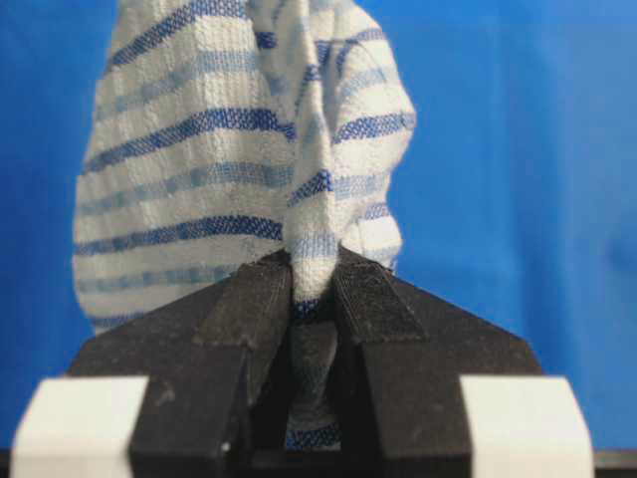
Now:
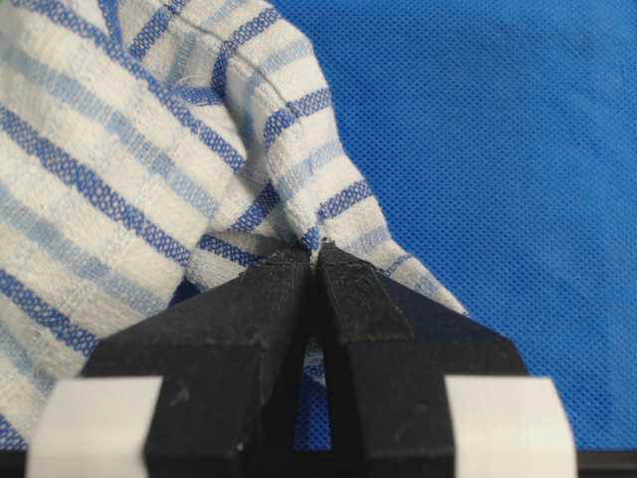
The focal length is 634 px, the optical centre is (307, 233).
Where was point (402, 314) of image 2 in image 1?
on the gripper
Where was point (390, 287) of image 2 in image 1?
on the gripper
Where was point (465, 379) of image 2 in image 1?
on the gripper
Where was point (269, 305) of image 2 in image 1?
on the gripper
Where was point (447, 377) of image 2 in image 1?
on the gripper
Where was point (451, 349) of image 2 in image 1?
on the gripper
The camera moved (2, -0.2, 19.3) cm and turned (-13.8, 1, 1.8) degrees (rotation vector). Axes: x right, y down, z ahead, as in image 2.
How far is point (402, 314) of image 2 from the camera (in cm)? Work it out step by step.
Match in image 1: it moves with the camera, so can't triangulate
Depth by eye ≈ 10.2 cm
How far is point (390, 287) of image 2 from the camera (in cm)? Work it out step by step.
Match in image 1: it moves with the camera, so can't triangulate
Depth by eye ≈ 11.8 cm
